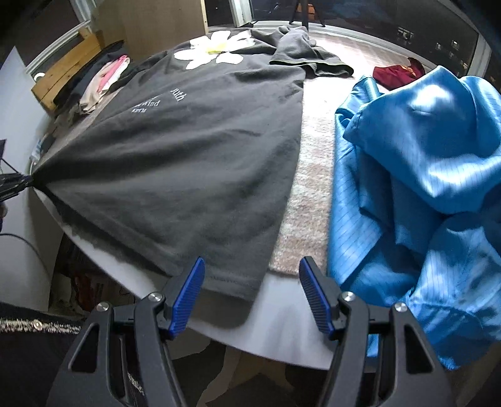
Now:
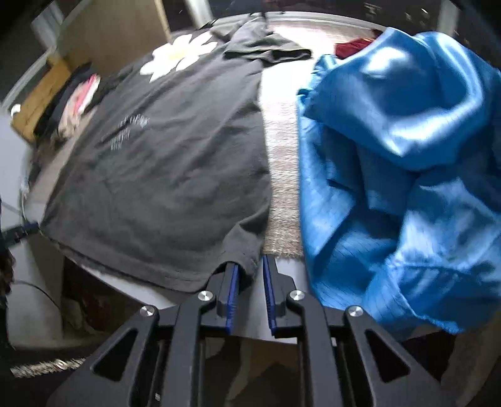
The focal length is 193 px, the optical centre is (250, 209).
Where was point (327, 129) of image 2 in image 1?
[365, 155]
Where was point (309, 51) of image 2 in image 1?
[351, 69]
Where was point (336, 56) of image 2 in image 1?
[375, 81]
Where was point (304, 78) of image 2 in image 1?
[343, 96]
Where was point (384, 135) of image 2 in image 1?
[422, 174]
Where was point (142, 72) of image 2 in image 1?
[177, 57]
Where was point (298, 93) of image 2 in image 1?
[337, 112]
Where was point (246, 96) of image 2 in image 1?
[286, 106]
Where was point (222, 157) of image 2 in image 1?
[254, 164]
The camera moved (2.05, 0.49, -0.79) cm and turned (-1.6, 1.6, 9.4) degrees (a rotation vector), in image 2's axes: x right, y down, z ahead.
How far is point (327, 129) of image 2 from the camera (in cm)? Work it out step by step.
Same point in image 1: (365, 155)
Lens distortion: too large to triangulate
Depth ≈ 16.3 cm
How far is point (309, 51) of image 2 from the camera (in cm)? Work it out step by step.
Same point in image 1: (351, 69)
Lens distortion: too large to triangulate
Depth ≈ 24.1 cm
